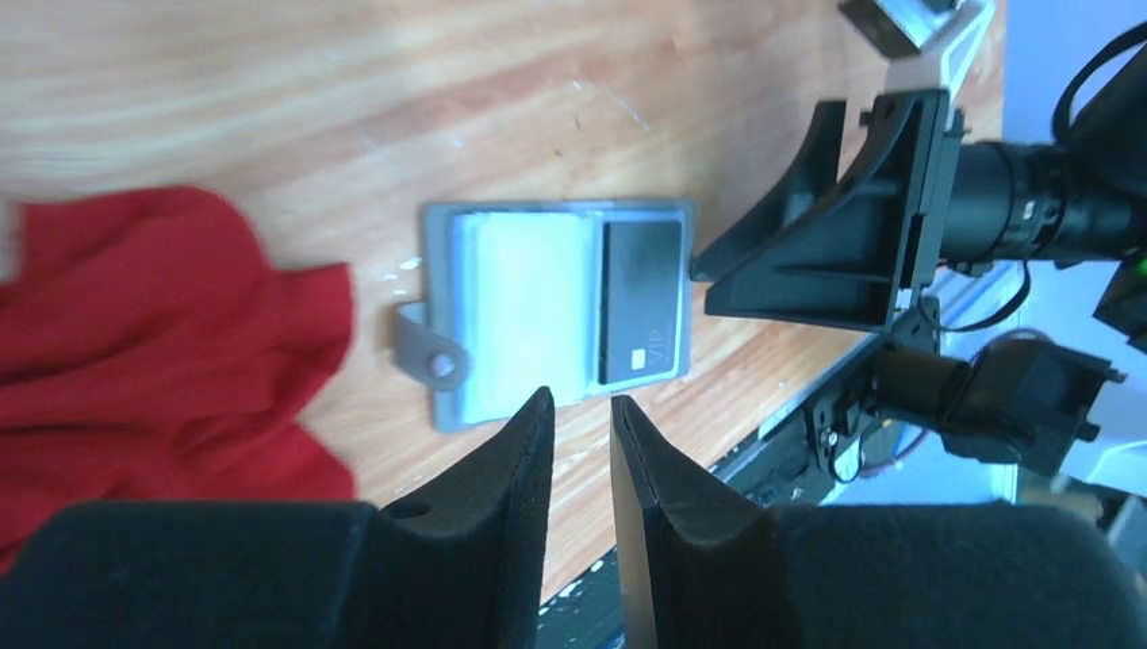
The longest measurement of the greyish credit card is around 3.3 in.
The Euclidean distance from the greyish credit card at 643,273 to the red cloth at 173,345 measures 8.2 in.
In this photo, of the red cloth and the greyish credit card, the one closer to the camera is the red cloth.
